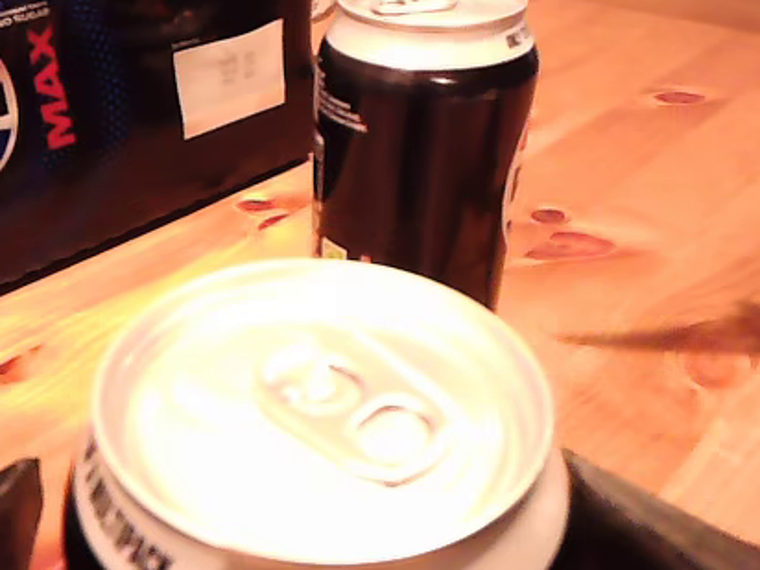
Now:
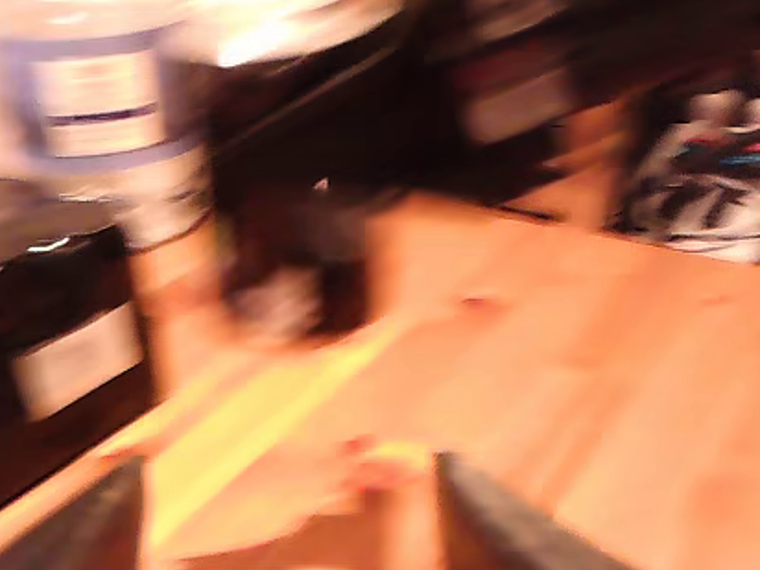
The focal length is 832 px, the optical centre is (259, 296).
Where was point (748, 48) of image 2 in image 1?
moved
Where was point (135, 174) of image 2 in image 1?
out of view
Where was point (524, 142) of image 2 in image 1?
moved
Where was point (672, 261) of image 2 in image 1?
out of view
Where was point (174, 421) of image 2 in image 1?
hidden
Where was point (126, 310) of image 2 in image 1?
[283, 29]
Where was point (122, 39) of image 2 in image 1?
out of view
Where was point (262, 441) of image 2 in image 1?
hidden
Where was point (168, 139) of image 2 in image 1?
out of view
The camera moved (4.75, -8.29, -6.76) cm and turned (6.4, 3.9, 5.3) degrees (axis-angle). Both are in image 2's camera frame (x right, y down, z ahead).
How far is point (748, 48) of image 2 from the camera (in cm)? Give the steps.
Same point in image 1: it moved, so can't triangulate
Estimated depth ≈ 21.3 cm
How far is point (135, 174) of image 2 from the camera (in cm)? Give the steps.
Same point in image 1: out of view, so can't triangulate
Estimated depth ≈ 63.9 cm
